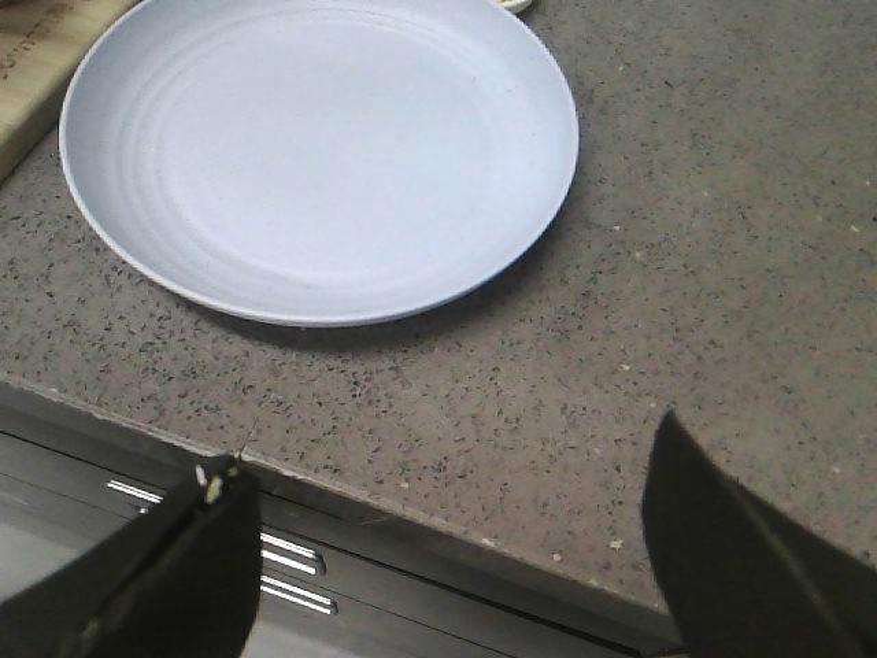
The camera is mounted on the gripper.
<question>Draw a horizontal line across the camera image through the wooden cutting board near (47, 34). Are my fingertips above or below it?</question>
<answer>below</answer>
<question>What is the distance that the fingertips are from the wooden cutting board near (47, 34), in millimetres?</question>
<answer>337 millimetres</answer>
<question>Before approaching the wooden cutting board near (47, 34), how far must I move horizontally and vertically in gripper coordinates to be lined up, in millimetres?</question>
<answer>196 millimetres left, 82 millimetres up</answer>
